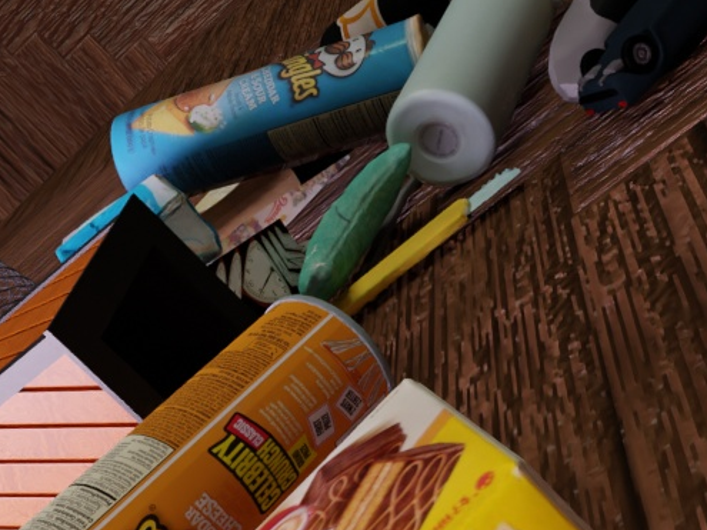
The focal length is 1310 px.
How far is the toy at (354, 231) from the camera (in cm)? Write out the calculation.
Opposite edges: (402, 143), (307, 296)
True size parallel to the image plane ≈ 10.4 cm
Size in the image = √((402 − 307)² + (296 − 143)²) = 180 px
Depth = focal length × true size ÷ size in the image = 1310 × 10.4 ÷ 180 = 75.7 cm
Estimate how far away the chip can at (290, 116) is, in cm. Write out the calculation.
Opposite edges: (111, 157), (421, 54)
True size parallel to the image plane ≈ 22.7 cm
Size in the image = √((421 − 111)² + (157 − 54)²) = 327 px
Depth = focal length × true size ÷ size in the image = 1310 × 22.7 ÷ 327 = 90.9 cm
